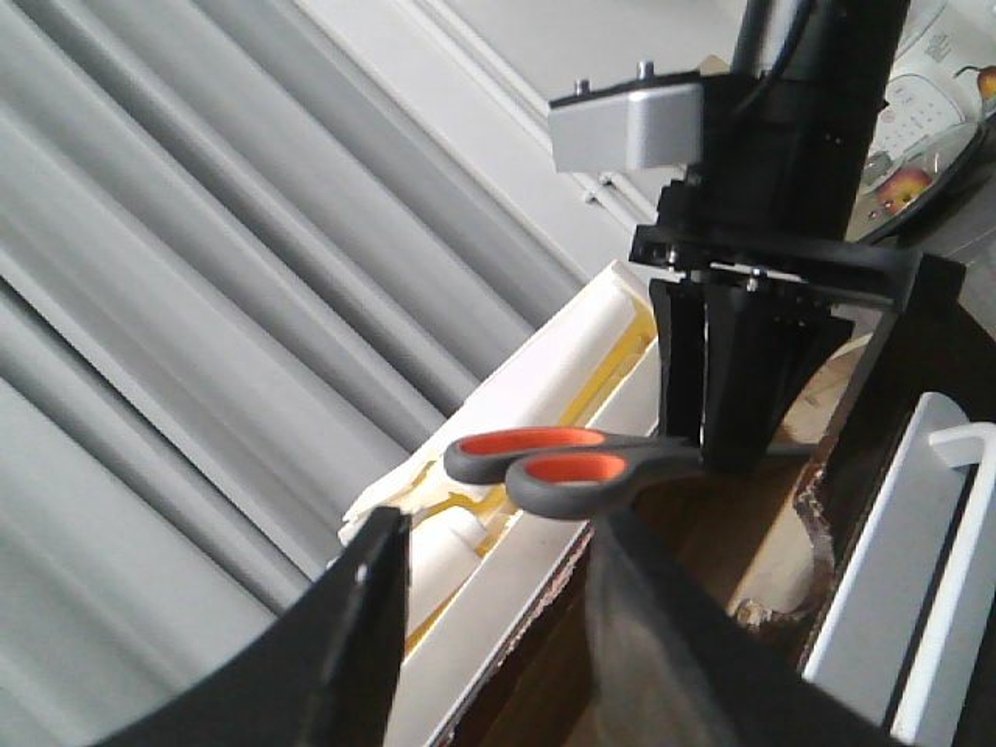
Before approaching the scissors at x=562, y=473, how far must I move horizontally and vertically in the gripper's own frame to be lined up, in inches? right 0.9in, down 2.5in
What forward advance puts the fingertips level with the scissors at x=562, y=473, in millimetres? 133mm
